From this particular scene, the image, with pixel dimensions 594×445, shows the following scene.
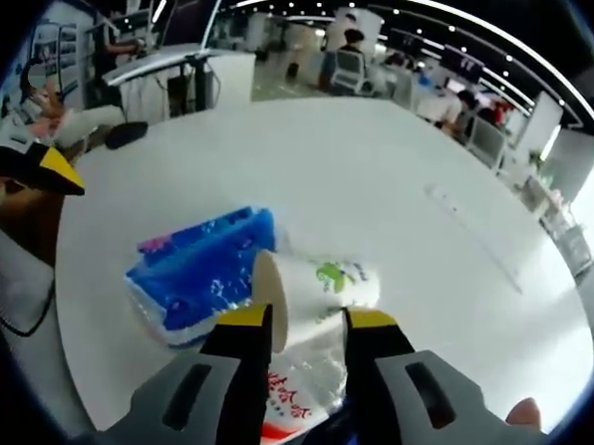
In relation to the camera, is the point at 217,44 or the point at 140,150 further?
the point at 217,44

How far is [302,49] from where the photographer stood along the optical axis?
3.31 meters

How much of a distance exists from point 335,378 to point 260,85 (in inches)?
155.55

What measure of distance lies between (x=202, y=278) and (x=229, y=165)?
0.608 ft

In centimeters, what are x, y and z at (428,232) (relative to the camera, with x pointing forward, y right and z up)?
(26.5, 18.9, -1.6)

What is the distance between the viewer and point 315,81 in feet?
10.96

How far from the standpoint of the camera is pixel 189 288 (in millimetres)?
153

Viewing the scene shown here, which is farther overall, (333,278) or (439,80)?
(439,80)

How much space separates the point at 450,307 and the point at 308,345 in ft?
0.58

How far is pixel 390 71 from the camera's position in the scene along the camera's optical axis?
2268 millimetres

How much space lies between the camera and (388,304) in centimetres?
18.7

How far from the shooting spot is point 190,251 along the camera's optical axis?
0.485ft

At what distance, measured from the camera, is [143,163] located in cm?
26.7

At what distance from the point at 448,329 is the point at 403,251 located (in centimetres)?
11.5

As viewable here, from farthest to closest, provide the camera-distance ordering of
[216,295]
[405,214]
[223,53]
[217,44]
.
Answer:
[217,44], [223,53], [405,214], [216,295]

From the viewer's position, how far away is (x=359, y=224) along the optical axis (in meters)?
0.25

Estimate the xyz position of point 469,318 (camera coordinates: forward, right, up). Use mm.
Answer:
(177, 213, -123)

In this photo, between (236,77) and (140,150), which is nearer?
(140,150)

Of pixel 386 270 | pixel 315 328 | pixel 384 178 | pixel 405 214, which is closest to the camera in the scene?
pixel 315 328

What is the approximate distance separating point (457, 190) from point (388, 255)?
1.026ft

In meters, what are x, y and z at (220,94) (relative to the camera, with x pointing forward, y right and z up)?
(1.515, -0.678, 1.111)

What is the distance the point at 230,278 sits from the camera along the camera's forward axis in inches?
6.70

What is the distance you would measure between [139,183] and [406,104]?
2547 mm
